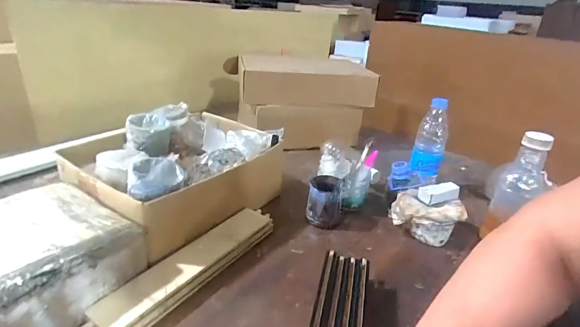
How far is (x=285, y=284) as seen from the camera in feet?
1.62

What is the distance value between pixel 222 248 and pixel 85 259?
0.18 metres

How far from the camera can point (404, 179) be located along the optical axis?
2.208 ft

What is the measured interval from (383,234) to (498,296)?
1.083ft

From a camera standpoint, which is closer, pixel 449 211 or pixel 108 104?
pixel 449 211

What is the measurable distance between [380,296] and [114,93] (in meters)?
1.05

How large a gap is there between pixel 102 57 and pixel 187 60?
25.6 cm

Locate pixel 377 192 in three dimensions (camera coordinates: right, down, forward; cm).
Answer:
(19.1, 6.4, 75.3)

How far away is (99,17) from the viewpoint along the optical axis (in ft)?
3.29

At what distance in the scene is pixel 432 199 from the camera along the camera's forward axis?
23.01 inches

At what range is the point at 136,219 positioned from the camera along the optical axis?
45.7 cm

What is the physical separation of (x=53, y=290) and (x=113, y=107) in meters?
0.93

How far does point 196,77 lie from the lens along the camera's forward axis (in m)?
1.19

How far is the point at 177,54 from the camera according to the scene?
1.12 meters

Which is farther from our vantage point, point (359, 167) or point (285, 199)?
point (285, 199)

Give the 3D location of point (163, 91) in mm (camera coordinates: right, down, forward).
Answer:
(-437, -247, 1184)

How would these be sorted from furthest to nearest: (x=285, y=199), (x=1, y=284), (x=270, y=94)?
(x=270, y=94)
(x=285, y=199)
(x=1, y=284)

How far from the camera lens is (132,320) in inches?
15.48

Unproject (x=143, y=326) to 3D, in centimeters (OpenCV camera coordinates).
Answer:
(-17.3, 19.3, 40.6)

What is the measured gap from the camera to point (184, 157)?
0.69m

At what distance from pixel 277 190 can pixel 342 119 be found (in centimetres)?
33.3

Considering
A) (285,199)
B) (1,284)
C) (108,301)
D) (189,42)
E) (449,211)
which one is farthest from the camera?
(189,42)

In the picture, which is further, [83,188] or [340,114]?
[340,114]
